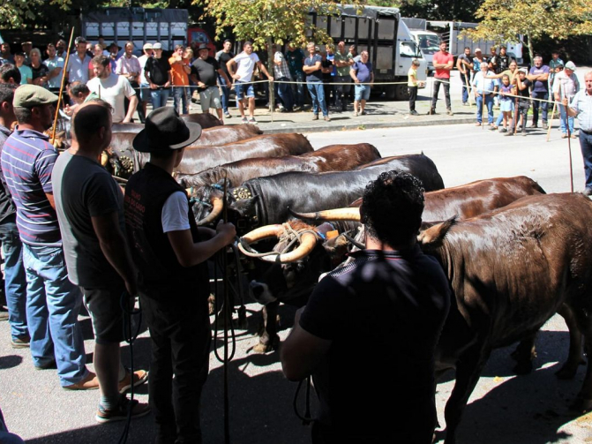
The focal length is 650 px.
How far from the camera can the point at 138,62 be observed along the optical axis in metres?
17.2

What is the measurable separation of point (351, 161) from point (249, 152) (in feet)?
4.73

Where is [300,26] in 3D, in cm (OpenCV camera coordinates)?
(12, -548, 1824)

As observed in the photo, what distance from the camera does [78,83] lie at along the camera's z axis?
25.9 ft

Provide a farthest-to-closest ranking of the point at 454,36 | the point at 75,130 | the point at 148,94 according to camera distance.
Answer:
the point at 454,36, the point at 148,94, the point at 75,130

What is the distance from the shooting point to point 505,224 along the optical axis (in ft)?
14.8

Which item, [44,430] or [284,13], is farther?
[284,13]

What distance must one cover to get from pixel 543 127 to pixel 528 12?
9.63 metres

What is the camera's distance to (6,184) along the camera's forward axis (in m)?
4.75

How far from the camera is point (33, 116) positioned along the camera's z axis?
4.51 meters

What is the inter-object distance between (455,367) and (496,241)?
2.96ft

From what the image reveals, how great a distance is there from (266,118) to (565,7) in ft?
51.5

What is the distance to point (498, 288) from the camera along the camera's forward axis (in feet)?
13.8

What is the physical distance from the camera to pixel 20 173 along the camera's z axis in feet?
14.6

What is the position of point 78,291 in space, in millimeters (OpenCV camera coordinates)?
(-1550, 496, 4611)

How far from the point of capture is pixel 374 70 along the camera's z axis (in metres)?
24.6

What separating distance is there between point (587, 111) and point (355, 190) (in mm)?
5854

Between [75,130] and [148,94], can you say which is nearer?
[75,130]

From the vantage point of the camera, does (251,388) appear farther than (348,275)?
Yes

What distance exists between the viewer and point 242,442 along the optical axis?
423 centimetres

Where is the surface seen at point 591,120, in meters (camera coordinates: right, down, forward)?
(4.61, -1.58, 10.25)

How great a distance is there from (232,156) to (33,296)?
4.06 metres

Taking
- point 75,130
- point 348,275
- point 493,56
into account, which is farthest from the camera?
point 493,56
